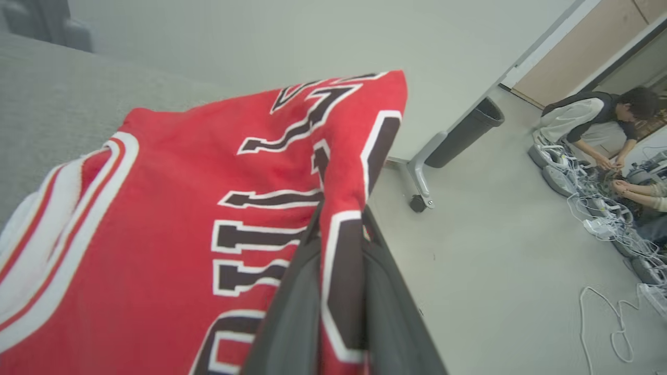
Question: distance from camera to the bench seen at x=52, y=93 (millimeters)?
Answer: 205 millimeters, roughly.

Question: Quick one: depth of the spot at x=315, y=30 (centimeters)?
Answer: Depth: 53.7 centimeters.

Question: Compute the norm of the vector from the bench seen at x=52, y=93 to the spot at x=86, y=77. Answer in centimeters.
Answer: Looks like 3.5 centimeters.

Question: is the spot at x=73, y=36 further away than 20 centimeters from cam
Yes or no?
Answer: Yes.

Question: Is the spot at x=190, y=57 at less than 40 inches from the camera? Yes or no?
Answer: Yes.

